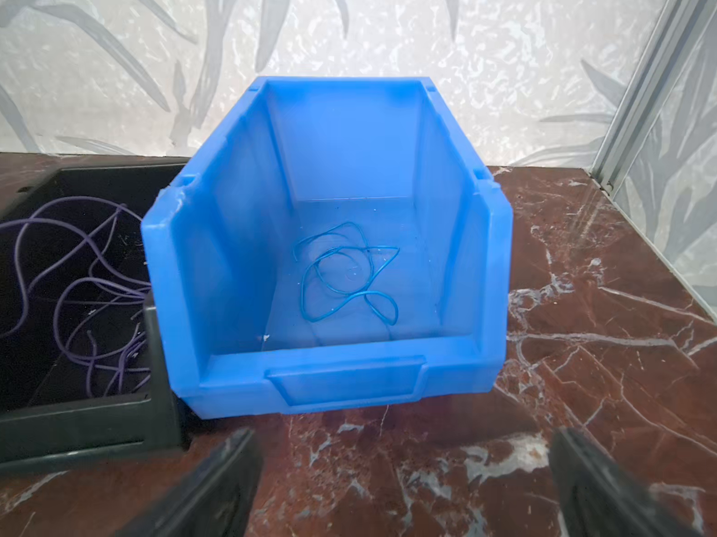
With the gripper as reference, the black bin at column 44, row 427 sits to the left.
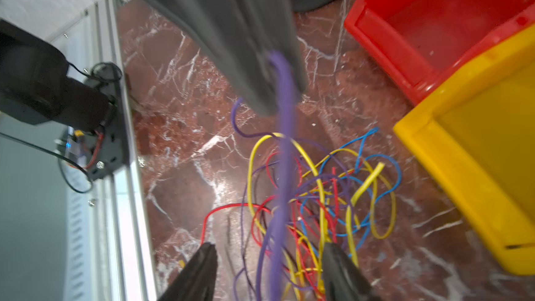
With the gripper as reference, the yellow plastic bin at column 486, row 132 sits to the right.
